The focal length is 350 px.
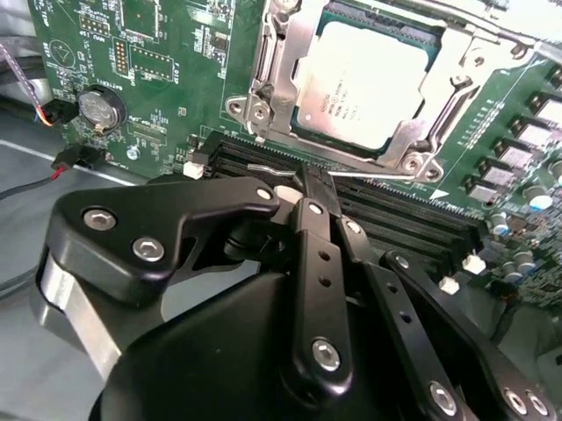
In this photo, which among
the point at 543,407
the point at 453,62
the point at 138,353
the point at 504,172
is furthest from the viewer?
the point at 504,172

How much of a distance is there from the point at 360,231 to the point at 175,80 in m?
0.10

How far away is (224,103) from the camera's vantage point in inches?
6.15

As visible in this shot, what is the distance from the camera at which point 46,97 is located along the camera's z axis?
0.19 m

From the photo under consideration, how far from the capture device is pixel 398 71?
123 millimetres

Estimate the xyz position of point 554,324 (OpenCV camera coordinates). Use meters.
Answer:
(0.157, 0.067, 0.196)

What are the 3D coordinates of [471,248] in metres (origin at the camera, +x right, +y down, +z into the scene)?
(0.091, 0.019, 0.163)

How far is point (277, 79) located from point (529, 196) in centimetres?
11.8

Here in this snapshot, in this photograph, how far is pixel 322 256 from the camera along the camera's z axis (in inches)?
3.80

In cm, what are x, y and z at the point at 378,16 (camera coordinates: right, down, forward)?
(3.4, -6.6, 11.7)

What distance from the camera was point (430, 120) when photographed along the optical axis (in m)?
0.14

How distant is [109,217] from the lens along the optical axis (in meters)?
0.07

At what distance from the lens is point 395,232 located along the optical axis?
181mm

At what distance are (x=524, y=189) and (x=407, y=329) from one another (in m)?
0.11

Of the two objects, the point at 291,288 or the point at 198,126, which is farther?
the point at 198,126

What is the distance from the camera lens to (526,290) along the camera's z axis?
0.19m

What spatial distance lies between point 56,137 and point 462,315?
0.741ft

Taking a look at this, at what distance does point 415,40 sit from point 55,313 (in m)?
0.13

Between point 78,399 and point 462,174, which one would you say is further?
point 462,174

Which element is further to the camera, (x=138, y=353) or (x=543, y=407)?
(x=543, y=407)

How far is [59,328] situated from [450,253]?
0.17 meters

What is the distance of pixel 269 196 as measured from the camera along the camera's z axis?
116 mm

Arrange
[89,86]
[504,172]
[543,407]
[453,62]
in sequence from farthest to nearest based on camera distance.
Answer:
[89,86] → [504,172] → [453,62] → [543,407]
